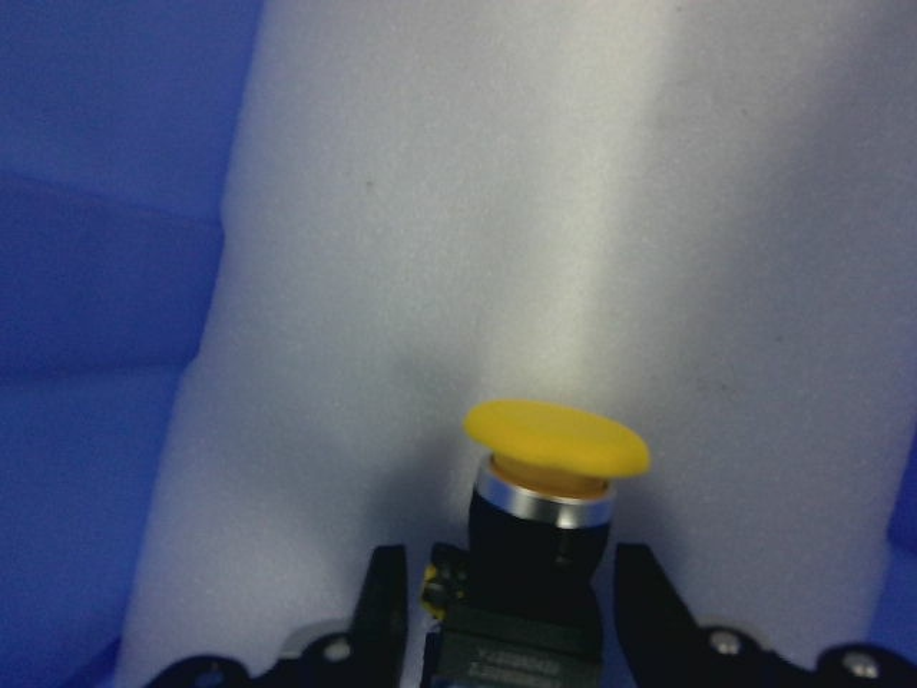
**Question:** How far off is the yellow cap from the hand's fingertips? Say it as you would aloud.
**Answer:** Four centimetres

